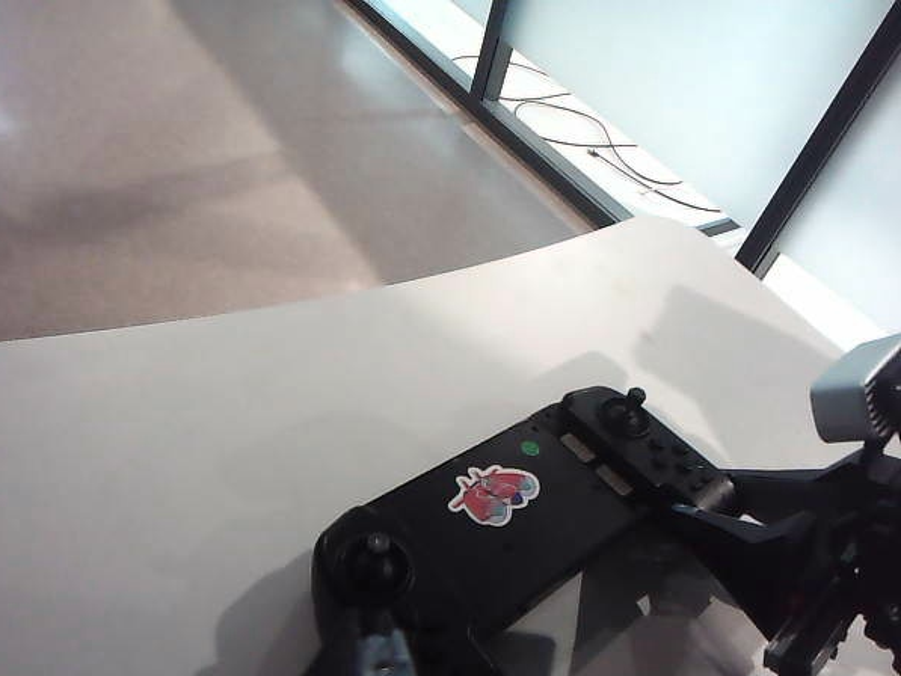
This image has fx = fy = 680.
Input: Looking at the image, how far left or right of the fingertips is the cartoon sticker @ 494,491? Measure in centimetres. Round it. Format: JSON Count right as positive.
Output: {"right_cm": 4}
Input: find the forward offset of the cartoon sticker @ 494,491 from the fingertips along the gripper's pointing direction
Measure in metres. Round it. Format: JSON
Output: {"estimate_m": 0.21}
